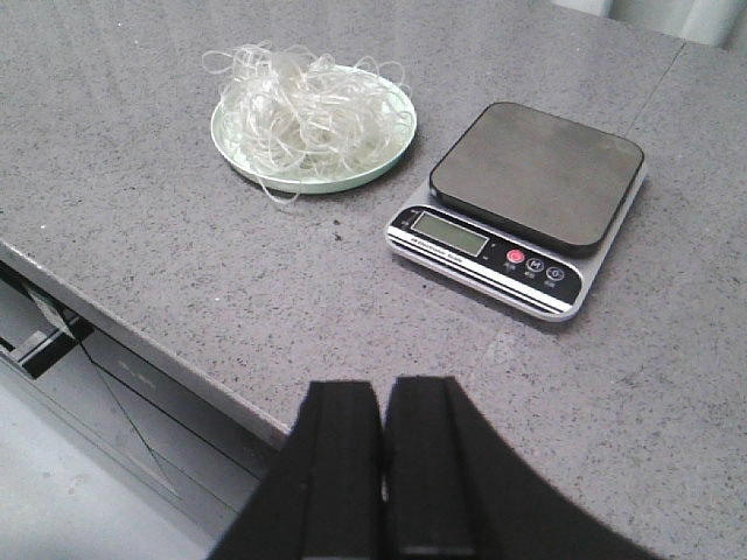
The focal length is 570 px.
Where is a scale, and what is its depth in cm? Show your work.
Position in the image: (517, 216)
Endpoints: (439, 163), (612, 242)
Size in pixels = √((612 − 439)² + (242 − 163)²) = 190 px
Physical size ≈ 14.0 cm
Depth = focal length × physical size ÷ size in pixels = 570 × 14.0 ÷ 190 = 42.0 cm
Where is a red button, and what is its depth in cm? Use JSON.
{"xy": [515, 256], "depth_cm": 40.6}
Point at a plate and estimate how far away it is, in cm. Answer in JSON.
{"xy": [315, 186], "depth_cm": 46.3}
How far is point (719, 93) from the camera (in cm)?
59.8
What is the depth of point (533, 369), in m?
0.371
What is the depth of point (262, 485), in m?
0.080
